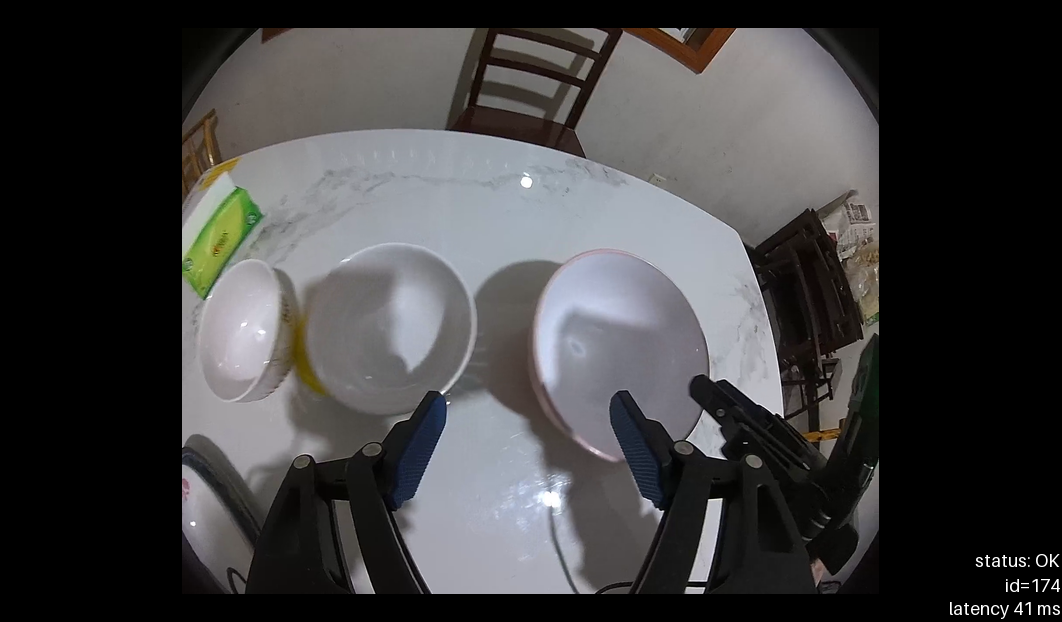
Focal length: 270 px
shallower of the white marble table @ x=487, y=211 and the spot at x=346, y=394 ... The spot at x=346, y=394.
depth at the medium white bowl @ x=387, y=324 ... 20.3cm.
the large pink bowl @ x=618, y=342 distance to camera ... 23.7cm.
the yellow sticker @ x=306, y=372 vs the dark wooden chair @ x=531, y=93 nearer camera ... The yellow sticker.
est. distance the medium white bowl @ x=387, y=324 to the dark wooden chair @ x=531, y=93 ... 90.0cm.
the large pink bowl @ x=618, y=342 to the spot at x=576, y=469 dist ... 12.1cm.
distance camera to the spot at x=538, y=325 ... 15.1cm.
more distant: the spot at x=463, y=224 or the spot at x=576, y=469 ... The spot at x=463, y=224.
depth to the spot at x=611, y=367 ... 23.7cm.
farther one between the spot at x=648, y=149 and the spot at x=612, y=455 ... The spot at x=648, y=149.
